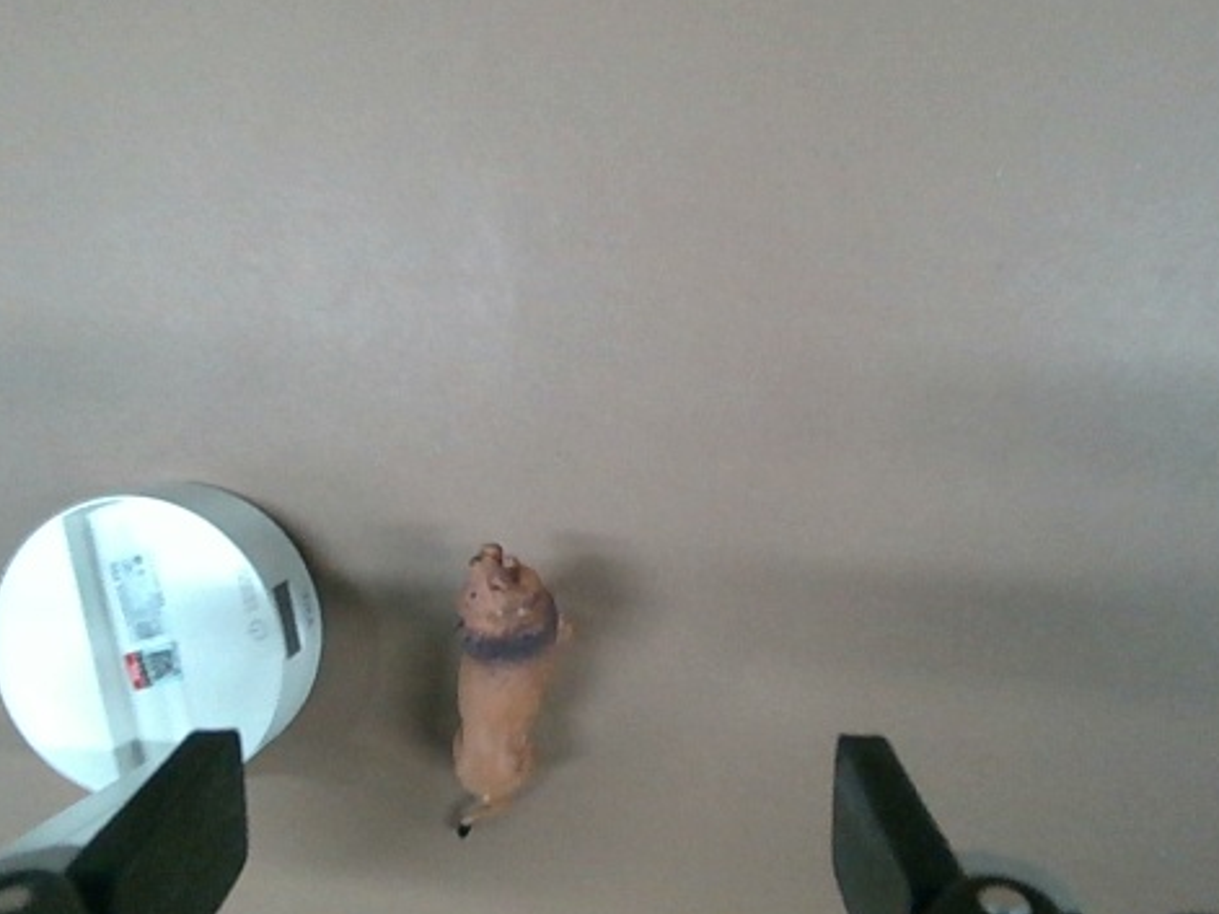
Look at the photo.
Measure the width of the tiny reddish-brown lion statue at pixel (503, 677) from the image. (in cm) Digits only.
3.2
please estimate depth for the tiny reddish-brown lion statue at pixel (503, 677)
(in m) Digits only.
0.331
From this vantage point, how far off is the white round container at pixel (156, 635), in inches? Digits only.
14.6
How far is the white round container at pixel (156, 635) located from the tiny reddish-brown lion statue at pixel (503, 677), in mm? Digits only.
139
